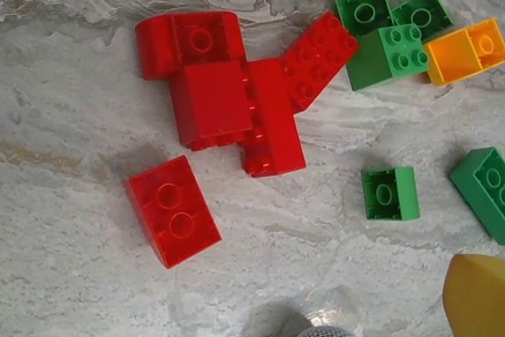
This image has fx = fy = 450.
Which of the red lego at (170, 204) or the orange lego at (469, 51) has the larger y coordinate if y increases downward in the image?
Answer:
The red lego
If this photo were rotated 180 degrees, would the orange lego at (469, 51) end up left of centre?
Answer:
Yes
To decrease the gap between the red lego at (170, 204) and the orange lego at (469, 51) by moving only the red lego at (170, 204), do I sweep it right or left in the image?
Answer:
Right
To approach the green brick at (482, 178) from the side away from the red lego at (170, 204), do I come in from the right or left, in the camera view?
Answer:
Right
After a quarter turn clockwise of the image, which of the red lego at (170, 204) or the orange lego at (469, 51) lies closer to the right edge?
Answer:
The orange lego
